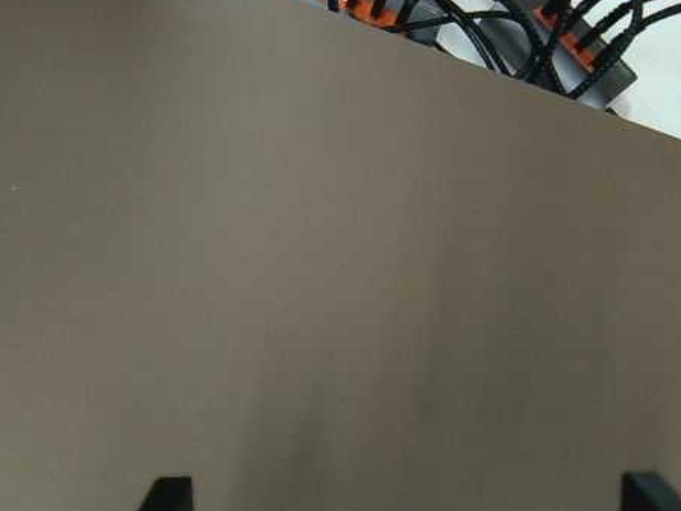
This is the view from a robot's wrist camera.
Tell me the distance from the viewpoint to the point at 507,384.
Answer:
That's 303 mm.
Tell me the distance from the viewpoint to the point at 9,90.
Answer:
That's 289 mm.
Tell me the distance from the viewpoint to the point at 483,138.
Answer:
That's 342 mm.
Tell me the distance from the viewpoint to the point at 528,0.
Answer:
That's 447 mm.
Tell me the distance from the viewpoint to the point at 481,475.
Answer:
That's 285 mm.
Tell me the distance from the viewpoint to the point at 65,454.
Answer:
That's 250 mm.
